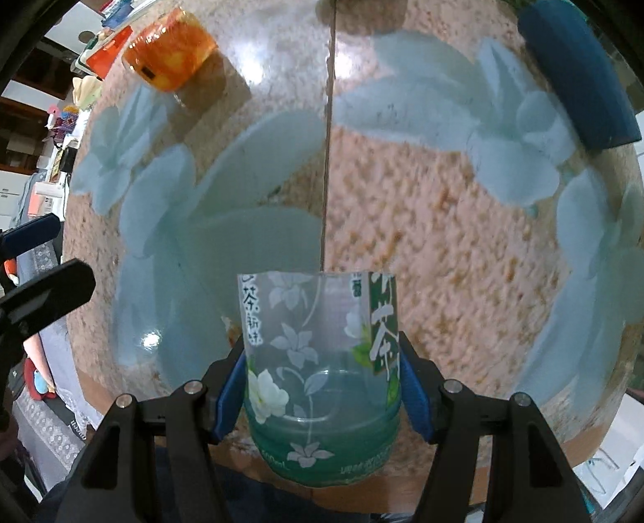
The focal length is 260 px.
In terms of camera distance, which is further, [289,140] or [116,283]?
[116,283]

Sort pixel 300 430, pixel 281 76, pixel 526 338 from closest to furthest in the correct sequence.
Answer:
pixel 300 430 < pixel 526 338 < pixel 281 76

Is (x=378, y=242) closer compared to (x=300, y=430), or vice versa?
(x=300, y=430)

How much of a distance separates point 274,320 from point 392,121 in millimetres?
124

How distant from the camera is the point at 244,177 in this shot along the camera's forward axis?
0.140 metres

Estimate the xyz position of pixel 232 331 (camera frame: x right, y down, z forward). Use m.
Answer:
(-0.054, 0.042, 0.142)

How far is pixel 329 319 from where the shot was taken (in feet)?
0.215

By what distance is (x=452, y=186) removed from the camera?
0.120 m

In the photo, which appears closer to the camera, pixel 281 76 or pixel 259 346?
pixel 259 346

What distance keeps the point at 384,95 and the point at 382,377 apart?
5.79 inches

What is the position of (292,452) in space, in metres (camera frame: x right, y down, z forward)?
(-0.009, 0.060, 0.063)

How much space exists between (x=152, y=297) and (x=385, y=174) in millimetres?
175

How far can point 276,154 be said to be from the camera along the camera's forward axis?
137mm

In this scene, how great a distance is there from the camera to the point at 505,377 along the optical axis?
0.372 feet

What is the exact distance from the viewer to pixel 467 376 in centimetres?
11.8

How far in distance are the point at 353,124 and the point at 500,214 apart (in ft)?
0.321

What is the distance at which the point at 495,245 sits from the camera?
11.6cm

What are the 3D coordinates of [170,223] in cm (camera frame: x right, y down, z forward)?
(-10.3, -2.7, 15.0)

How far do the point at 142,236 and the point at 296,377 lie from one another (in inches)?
6.50

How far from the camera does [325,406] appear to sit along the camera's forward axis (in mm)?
64

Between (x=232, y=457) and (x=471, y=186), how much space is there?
250 mm

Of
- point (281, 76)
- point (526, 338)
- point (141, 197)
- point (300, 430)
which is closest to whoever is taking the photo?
point (300, 430)

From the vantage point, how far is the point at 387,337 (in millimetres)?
74
